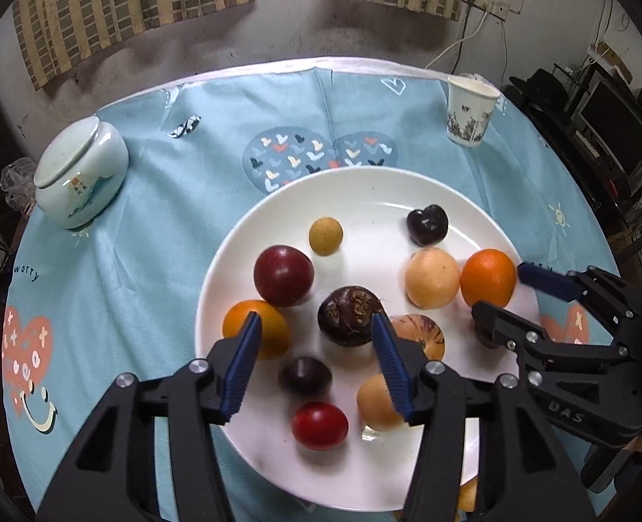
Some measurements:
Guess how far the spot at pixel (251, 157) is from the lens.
251 millimetres
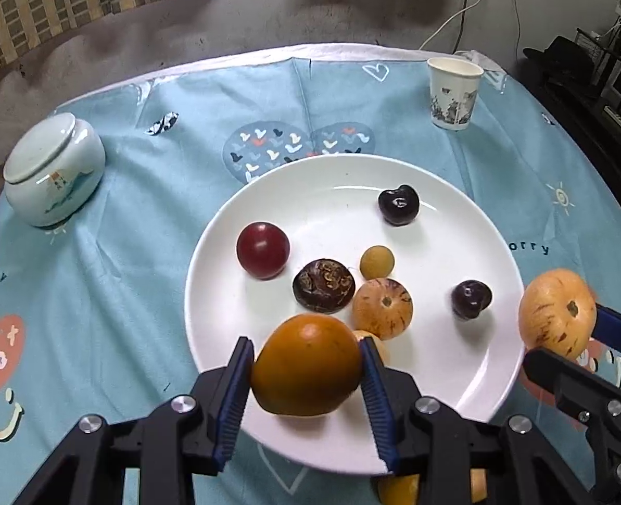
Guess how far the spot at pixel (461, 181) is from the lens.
311 millimetres
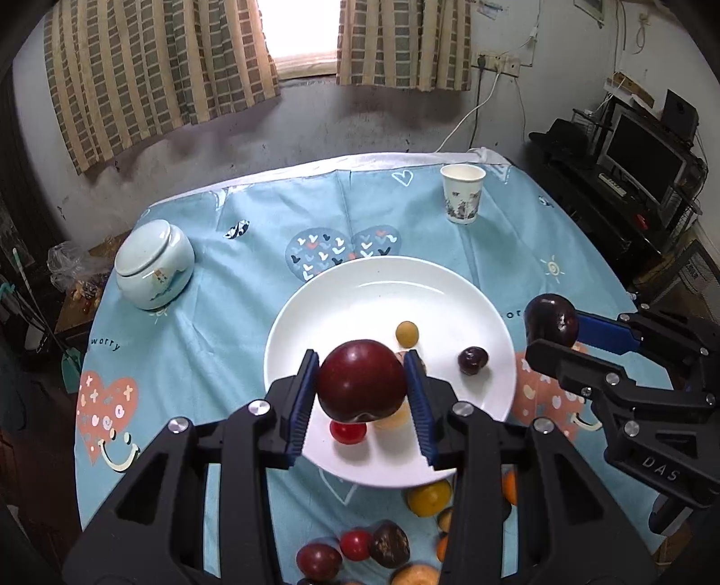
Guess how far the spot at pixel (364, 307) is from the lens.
323 millimetres
